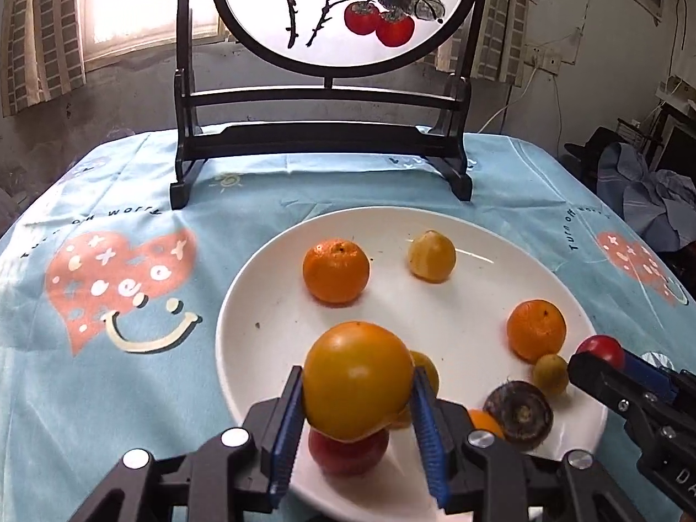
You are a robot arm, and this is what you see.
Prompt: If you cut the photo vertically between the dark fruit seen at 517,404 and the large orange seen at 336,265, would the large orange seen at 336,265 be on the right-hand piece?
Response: no

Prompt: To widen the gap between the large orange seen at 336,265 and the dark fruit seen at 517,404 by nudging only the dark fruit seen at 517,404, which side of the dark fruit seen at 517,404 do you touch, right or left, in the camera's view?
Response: left

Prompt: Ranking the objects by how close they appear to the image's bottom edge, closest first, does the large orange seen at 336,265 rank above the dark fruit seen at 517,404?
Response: no

